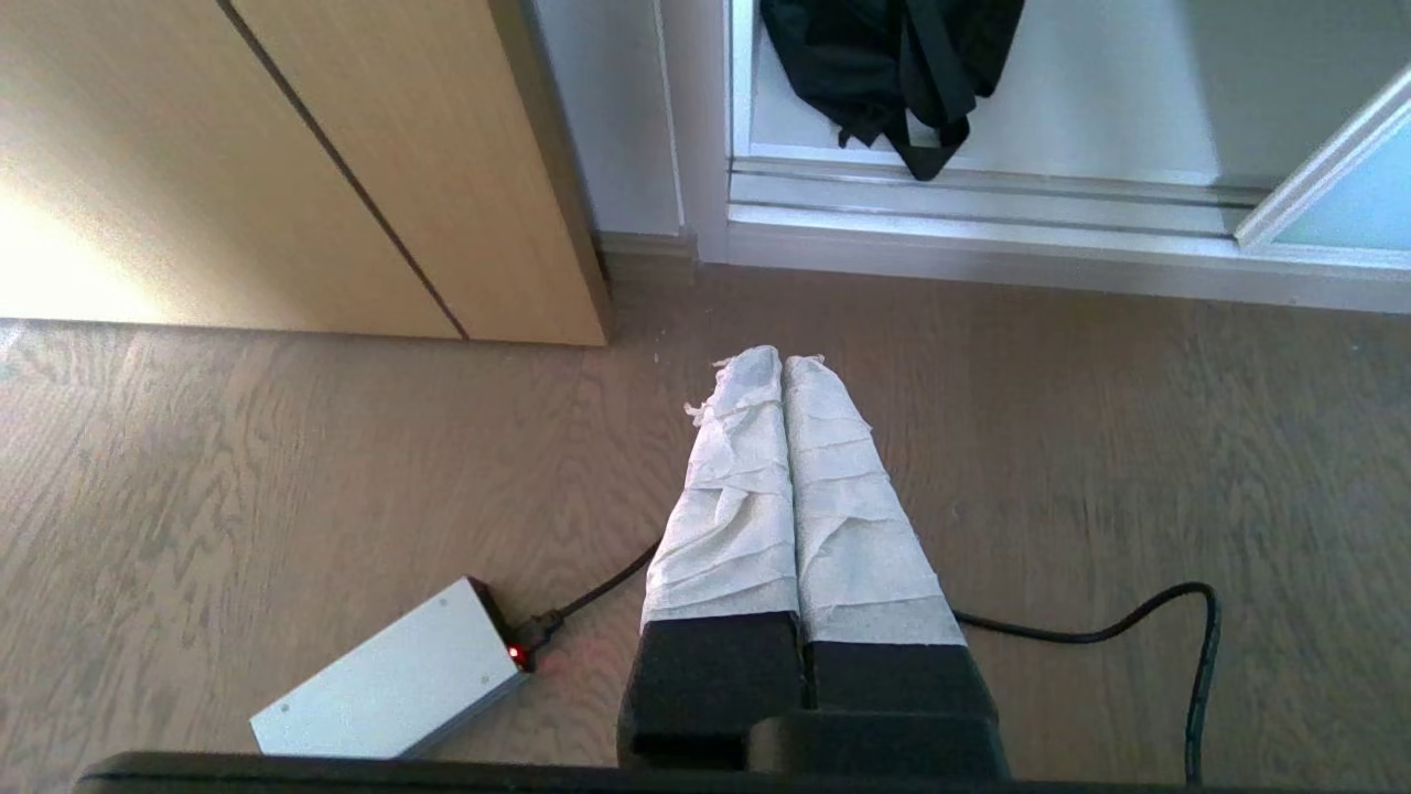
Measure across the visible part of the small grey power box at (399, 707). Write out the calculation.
Real size ≈ 10.6 cm
Edge pixels: (358, 646), (425, 746)
Apparent size = √((425 − 358)² + (746 − 646)²) = 120 px
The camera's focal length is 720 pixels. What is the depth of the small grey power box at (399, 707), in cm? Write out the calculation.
Depth = focal length × real size ÷ apparent size = 720 × 10.6 ÷ 120 = 63.6 cm
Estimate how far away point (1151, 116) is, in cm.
80.2
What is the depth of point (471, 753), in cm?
63.3
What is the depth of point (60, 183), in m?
0.56
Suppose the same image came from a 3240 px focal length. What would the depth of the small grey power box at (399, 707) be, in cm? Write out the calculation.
Depth = focal length × real size ÷ apparent size = 3240 × 10.6 ÷ 120 = 286.2 cm
